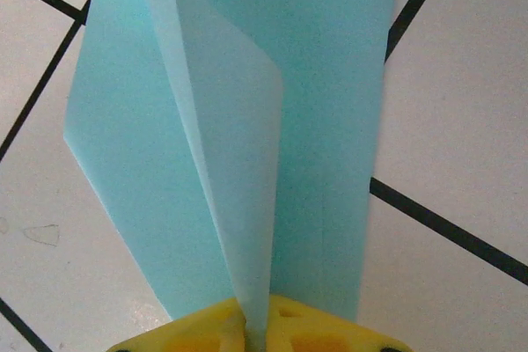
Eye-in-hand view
- I'm aiming for the teal paper at (319, 24): left or right from here?
- right
- What is the projected distance from the fingertips to the teal paper at (319, 24) along the approach direction, in cm?
- ~4.1 cm
- From the wrist camera's point of view, how high or low is the teal paper at (319, 24) relative to the gripper's aim, in cm?
- up by 7.0 cm
